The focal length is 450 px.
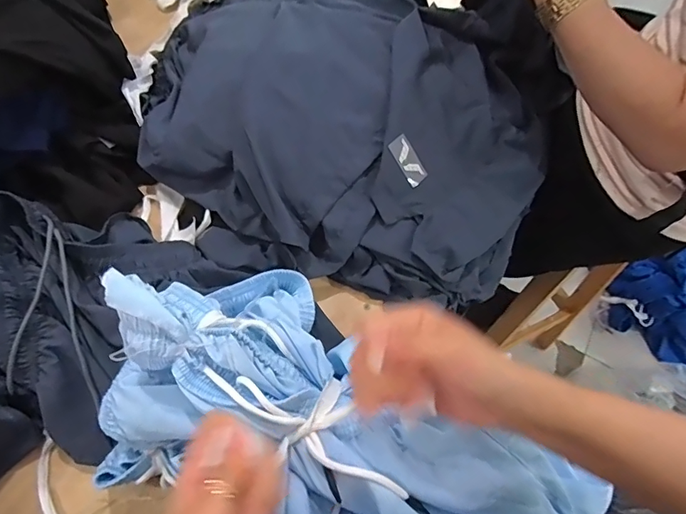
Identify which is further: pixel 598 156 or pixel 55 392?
pixel 598 156

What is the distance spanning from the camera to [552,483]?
40.4 centimetres

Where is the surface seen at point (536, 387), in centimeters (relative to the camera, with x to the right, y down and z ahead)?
(12.0, 8.2, 29.3)

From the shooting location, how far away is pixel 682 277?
1272 mm

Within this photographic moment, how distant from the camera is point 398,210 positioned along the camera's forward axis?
0.504m

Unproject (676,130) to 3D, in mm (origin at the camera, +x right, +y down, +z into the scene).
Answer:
(299, -115, 431)

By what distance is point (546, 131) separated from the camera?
2.009ft

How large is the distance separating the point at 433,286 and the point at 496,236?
0.335ft

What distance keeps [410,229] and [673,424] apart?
0.917ft

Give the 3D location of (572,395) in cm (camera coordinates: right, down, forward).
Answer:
(14.8, 9.0, 30.6)

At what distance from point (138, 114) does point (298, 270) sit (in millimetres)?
306

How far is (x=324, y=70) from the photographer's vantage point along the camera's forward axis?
1.637 feet

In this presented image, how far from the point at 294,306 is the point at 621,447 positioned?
0.282 meters

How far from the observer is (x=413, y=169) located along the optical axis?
50.9 cm

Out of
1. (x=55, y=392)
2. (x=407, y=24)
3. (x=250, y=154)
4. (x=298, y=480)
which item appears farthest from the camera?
(x=407, y=24)

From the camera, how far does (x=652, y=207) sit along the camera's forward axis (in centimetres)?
56.5

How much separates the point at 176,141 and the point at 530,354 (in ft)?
3.872

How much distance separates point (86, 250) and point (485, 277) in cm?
45.8

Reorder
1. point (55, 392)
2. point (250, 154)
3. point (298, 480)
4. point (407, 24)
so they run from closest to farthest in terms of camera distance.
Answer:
point (298, 480) < point (55, 392) < point (250, 154) < point (407, 24)

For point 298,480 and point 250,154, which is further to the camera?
point 250,154

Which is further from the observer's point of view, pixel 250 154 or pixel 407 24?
pixel 407 24

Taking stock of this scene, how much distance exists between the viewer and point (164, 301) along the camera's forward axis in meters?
0.323

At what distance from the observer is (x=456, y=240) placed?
1.695 feet
